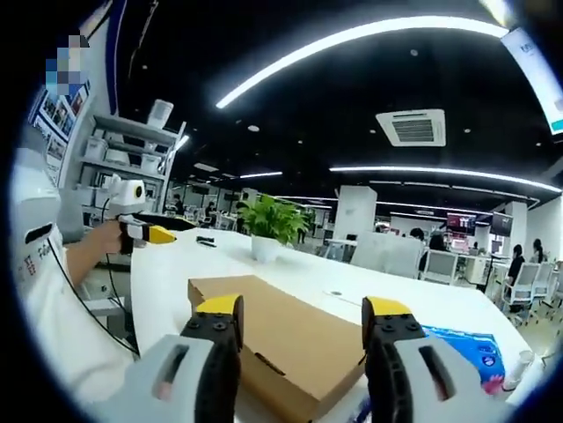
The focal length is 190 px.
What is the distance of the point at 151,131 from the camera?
5.305ft

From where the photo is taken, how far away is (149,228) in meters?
0.230

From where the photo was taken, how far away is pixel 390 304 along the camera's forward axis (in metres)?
0.086

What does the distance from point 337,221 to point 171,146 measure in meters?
5.056

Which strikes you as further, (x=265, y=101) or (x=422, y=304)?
(x=265, y=101)

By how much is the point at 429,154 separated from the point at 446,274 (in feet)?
7.382

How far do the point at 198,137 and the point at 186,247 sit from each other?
4047 mm

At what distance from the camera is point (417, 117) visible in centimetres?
175.9

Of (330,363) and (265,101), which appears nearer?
(330,363)

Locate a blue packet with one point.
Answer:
(466, 351)

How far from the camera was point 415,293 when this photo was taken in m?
0.654

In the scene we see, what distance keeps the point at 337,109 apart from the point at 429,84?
144.5cm

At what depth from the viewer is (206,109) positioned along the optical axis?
2.701 m

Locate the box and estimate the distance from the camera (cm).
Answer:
[286,339], 17.5 cm

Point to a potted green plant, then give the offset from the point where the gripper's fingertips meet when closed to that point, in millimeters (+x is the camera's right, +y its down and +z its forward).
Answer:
(271, 225), offset (-135, -5, 761)

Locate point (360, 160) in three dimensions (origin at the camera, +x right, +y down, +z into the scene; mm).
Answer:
(1433, -1222, 3929)

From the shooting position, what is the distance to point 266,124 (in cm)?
316.7

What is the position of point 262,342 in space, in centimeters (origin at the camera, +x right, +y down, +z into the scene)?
(-3.7, 13.7, 16.2)

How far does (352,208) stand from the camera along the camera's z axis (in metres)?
5.912

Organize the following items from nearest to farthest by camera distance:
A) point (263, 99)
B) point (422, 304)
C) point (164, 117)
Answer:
point (422, 304) < point (164, 117) < point (263, 99)
